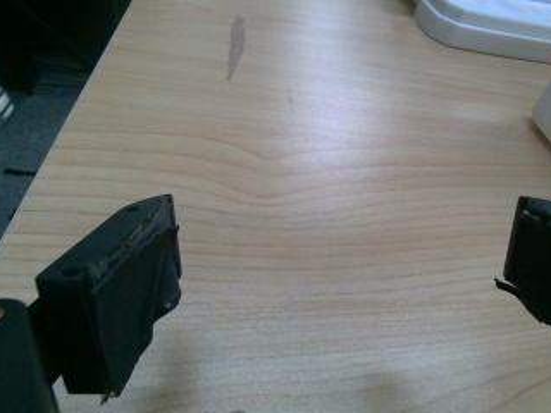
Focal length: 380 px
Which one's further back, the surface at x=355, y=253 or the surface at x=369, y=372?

The surface at x=355, y=253

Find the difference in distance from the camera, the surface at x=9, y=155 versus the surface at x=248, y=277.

99.4 centimeters

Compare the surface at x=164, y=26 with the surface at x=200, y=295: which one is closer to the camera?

The surface at x=200, y=295

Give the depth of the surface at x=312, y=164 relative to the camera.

21.9 centimeters

